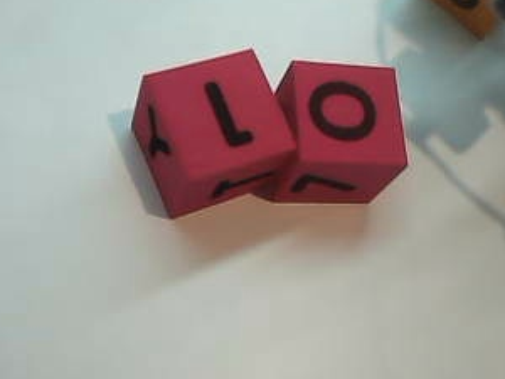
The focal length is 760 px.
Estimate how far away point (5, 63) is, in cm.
35.0
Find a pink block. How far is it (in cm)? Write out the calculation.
Position in the image: (209, 122)
Endpoints: (145, 155), (275, 100)
Size in the image = sqrt((275 - 145)^2 + (155 - 100)^2) = 141 px
Real size: about 6.4 cm
Depth = focal length * real size / size in the image = 760 * 6.4 / 141 = 34.5 cm
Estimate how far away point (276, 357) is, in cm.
33.8
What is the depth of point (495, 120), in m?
0.428
